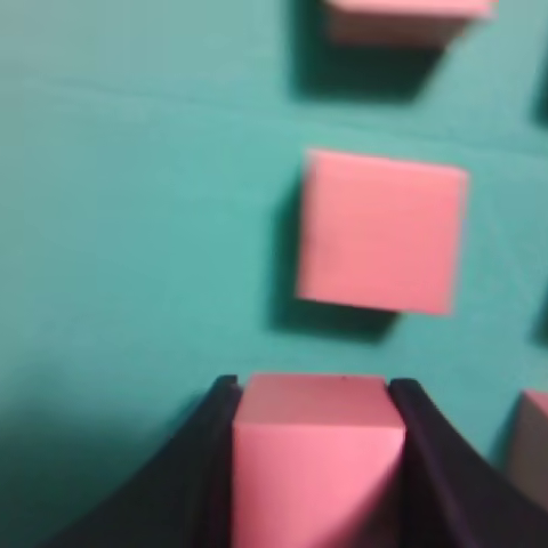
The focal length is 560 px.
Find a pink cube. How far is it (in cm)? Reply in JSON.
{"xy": [316, 458], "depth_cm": 9.1}
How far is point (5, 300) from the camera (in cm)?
14.9
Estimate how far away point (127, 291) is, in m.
0.151
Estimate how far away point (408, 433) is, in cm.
9.3
